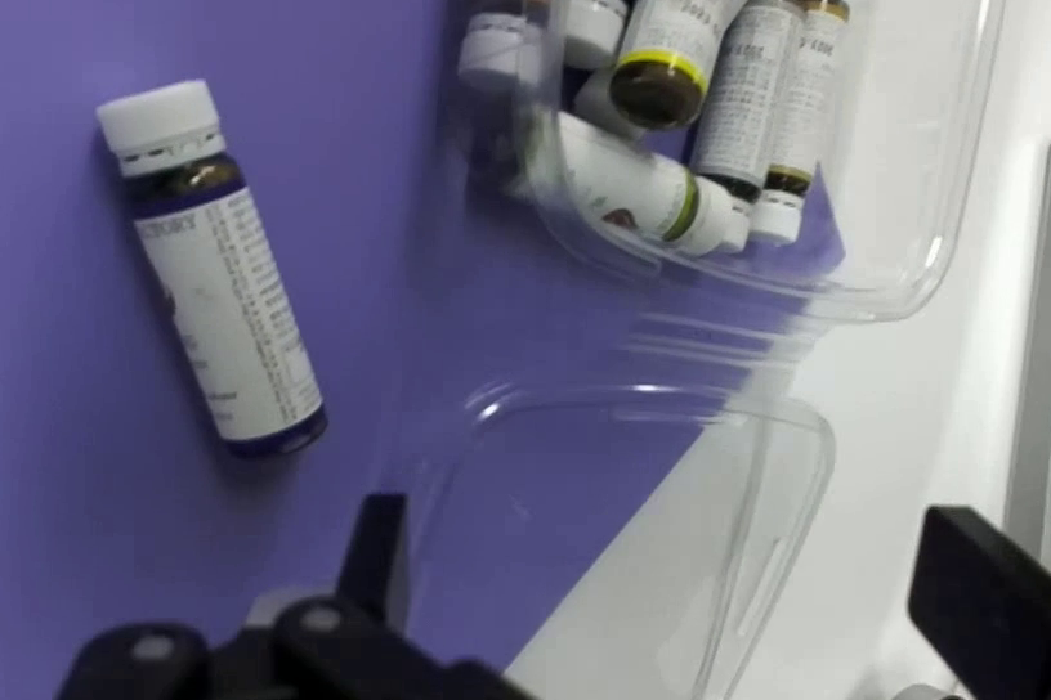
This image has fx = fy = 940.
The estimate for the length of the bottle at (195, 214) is 78 mm.
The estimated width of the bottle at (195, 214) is 23 mm.
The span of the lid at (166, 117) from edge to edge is 14 mm.
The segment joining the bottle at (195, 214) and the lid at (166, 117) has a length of 19 mm.
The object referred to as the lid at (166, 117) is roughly 22 mm long.
